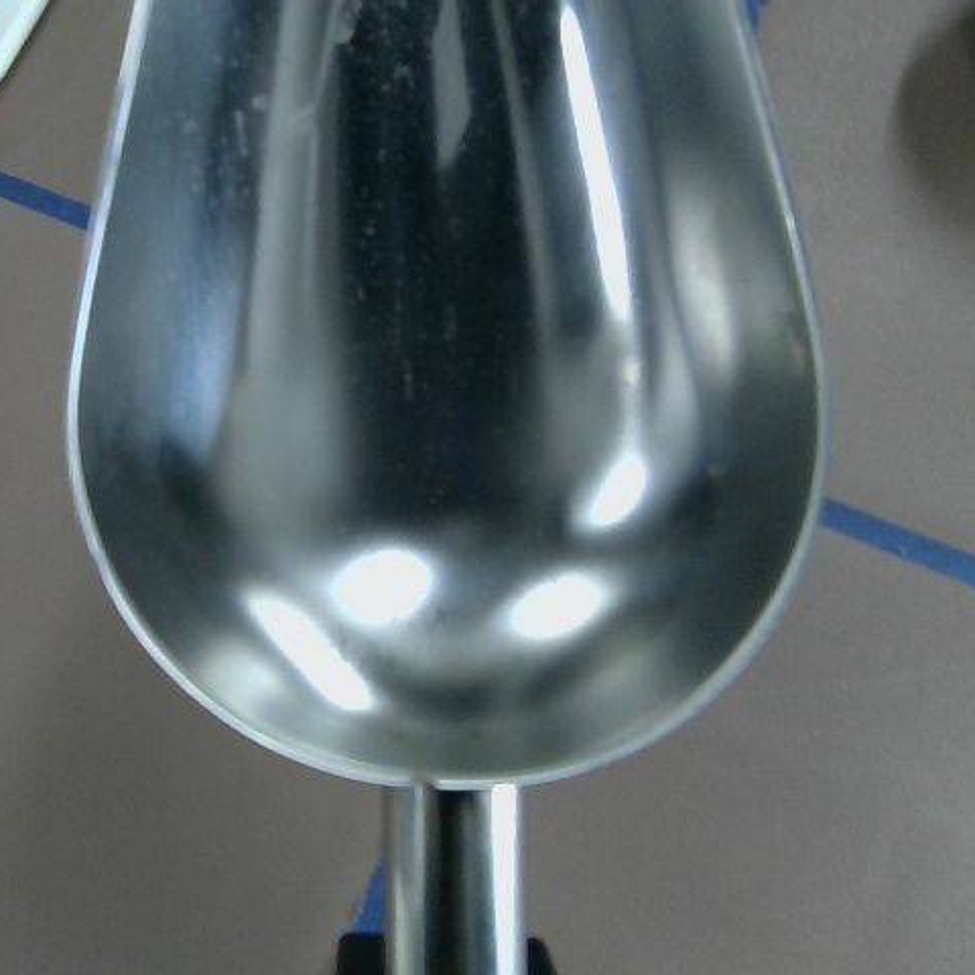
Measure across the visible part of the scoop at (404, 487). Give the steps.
Actual size ≈ 7.9 cm
Opposite edges: (76, 487), (819, 487)
Size in pixels = 819 - 76 = 743 px
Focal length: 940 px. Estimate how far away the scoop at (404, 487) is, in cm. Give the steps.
Depth = focal length * actual size / size in pixels = 940 * 7.9 / 743 = 10.0 cm
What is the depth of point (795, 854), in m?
0.295
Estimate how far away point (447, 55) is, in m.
0.106
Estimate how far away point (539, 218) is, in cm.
10.5
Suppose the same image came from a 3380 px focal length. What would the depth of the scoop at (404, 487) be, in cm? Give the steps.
Depth = focal length * actual size / size in pixels = 3380 * 7.9 / 743 = 35.9 cm
